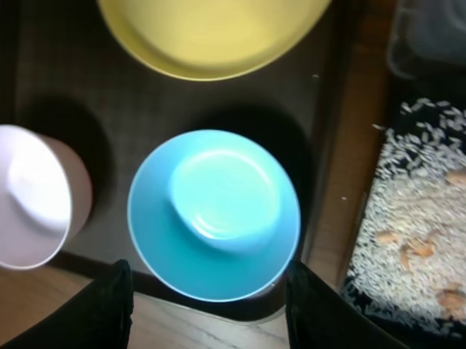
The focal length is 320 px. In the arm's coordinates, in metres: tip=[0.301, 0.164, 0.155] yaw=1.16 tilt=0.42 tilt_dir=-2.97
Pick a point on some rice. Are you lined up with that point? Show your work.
Rice: at (416, 205)
Going straight down, the gripper lands at: (253, 202)
Gap right in the picture ≈ 0.114 m
Gap up in the picture ≈ 0.003 m
Picture right, in the arm's axes = (cos(yaw), sin(yaw)) = (cos(1.16), sin(1.16)) = (0.399, 0.917)
Picture up, in the arm's axes = (-sin(yaw), cos(yaw)) = (-0.917, 0.399)
Move = gap right · picture right + gap up · picture up = 0.114 · (0.399, 0.917) + 0.003 · (-0.917, 0.399) = (0.043, 0.106) m
Target = tip + move = (0.301, 0.164) + (0.043, 0.106) = (0.344, 0.270) m
Length of the move = √(0.043² + 0.106²) = 0.114 m
Lined up (within 0.02 m)? 0.114 ≥ 0.02, so no
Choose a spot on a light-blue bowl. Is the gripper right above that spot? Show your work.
Light-blue bowl: at (217, 268)
Going straight down, the gripper lands at: (253, 202)
Gap right in the picture ≈ -0.026 m
Gap up in the picture ≈ -0.051 m
Picture right, in the arm's axes = (cos(yaw), sin(yaw)) = (cos(1.16), sin(1.16)) = (0.399, 0.917)
Picture up, in the arm's axes = (-sin(yaw), cos(yaw)) = (-0.917, 0.399)
Move = gap right · picture right + gap up · picture up = -0.026 · (0.399, 0.917) + (-0.051) · (-0.917, 0.399) = (0.036, -0.044) m
Target = tip + move = (0.301, 0.164) + (0.036, -0.044) = (0.337, 0.120) m
Length of the move = √(0.036² + (-0.044)²) = 0.057 m
Lined up (within 0.02 m)? 0.057 ≥ 0.02, so no
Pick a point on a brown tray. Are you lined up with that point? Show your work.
Brown tray: at (79, 92)
Going straight down, the gripper lands at: (253, 202)
Gap right in the picture ≈ -0.157 m
Gap up in the picture ≈ 0.090 m
Picture right, in the arm's axes = (cos(yaw), sin(yaw)) = (cos(1.16), sin(1.16)) = (0.399, 0.917)
Picture up, in the arm's axes = (-sin(yaw), cos(yaw)) = (-0.917, 0.399)
Move = gap right · picture right + gap up · picture up = -0.157 · (0.399, 0.917) + 0.090 · (-0.917, 0.399) = (-0.145, -0.108) m
Target = tip + move = (0.301, 0.164) + (-0.145, -0.108) = (0.156, 0.056) m
Length of the move = √((-0.145)² + (-0.108)²) = 0.181 m
Lined up (within 0.02 m)? 0.181 ≥ 0.02, so no
